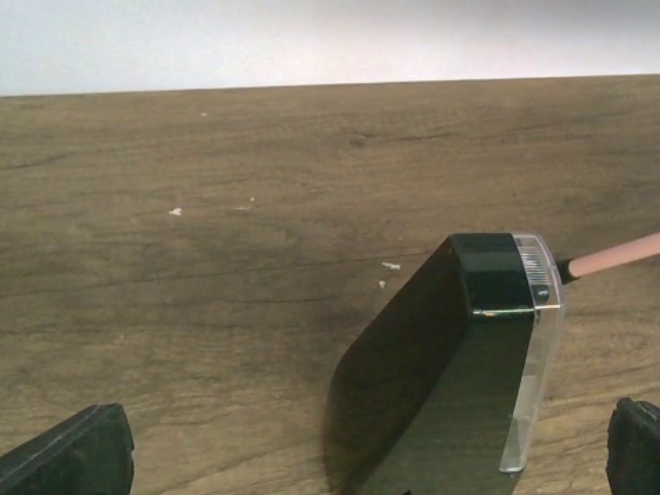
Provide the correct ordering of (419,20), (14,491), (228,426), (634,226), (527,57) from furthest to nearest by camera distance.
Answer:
(527,57) → (419,20) → (634,226) → (228,426) → (14,491)

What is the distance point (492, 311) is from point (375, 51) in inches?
16.95

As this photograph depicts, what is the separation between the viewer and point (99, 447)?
0.087 metres

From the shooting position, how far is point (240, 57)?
1.775ft

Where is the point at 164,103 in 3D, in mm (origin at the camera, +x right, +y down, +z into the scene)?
(-164, -143, 546)

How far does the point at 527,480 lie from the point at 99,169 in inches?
16.57

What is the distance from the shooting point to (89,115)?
1.741 feet

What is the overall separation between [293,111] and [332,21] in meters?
0.094

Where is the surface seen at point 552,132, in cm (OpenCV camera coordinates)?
(22.9, -11.8, 54.2)

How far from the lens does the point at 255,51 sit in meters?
0.538

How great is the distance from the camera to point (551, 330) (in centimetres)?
19.1

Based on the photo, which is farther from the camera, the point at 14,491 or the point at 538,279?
the point at 538,279

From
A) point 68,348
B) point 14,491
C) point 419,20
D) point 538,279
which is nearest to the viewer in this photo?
point 14,491

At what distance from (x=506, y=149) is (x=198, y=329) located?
33.4 cm

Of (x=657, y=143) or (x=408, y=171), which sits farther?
(x=657, y=143)

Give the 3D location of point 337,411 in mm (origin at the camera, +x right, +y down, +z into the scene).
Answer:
(5, 96, 322)

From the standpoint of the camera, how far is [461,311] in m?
0.188

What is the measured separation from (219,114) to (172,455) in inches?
12.80

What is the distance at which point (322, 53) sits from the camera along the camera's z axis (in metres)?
0.548

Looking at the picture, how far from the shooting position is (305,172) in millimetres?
495

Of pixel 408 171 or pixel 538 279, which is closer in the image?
pixel 538 279

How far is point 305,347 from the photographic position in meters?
0.390
